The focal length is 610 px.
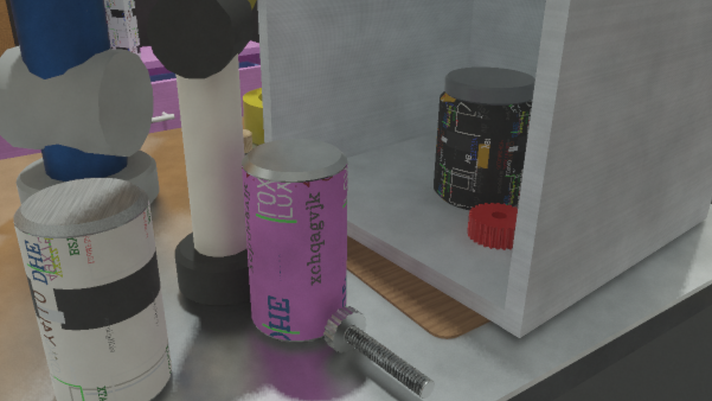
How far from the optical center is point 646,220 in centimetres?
48.6

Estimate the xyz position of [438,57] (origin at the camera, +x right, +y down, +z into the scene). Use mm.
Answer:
(95, -165, 707)

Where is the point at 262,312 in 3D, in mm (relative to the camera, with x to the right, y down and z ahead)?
(-62, 73, 402)

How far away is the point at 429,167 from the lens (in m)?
0.644

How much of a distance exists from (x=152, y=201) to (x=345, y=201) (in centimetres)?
27.9

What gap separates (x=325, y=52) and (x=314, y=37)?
2.1 cm

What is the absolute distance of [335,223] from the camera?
0.380 metres

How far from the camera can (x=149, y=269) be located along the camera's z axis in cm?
33.0

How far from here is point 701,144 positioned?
508mm

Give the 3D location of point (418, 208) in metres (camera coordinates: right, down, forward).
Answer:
(0.056, 0.007, 0.556)

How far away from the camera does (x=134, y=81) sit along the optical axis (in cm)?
55.7

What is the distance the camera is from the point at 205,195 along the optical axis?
16.42 inches

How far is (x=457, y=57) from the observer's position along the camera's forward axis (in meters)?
0.728

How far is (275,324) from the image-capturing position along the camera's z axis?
15.71 inches
